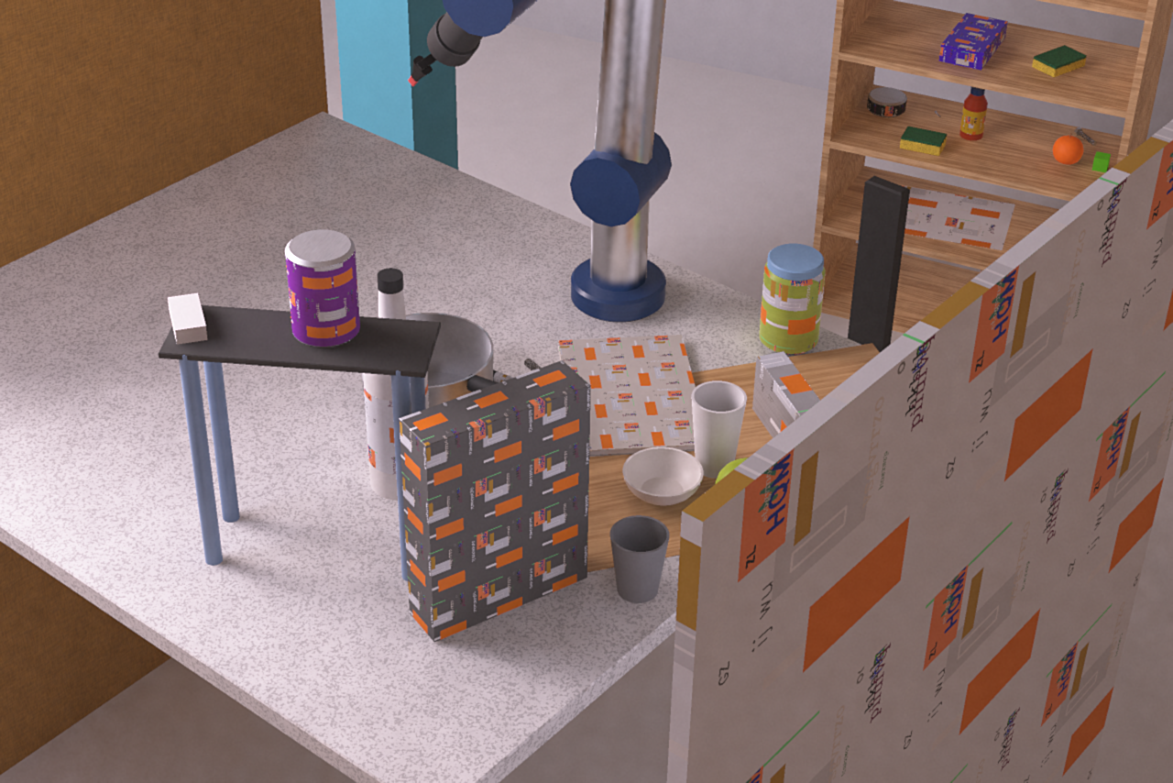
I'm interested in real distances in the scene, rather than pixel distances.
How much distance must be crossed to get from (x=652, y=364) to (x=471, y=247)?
40.7cm

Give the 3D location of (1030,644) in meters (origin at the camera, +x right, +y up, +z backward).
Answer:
(0.519, -0.295, -2.249)

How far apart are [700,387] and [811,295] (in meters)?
0.278

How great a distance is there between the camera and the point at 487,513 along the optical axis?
6.846 feet

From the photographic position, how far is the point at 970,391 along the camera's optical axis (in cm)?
178.1

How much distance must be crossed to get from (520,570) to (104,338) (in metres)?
0.794

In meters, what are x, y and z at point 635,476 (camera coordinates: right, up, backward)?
(0.061, -0.105, -2.374)

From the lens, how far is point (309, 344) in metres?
2.083

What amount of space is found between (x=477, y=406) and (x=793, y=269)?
2.161 feet

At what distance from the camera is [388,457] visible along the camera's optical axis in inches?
91.09

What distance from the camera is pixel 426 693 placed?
208.1 centimetres

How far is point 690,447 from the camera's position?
2437mm

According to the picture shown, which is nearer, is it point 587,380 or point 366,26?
point 587,380

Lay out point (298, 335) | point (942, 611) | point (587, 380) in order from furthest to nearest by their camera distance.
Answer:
1. point (587, 380)
2. point (298, 335)
3. point (942, 611)

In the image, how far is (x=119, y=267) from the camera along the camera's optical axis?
2.776m

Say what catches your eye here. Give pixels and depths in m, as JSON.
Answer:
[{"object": "book", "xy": [635, 391], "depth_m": 2.524}, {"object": "box", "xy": [496, 498], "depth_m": 2.082}]

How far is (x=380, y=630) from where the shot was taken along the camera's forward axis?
2161mm
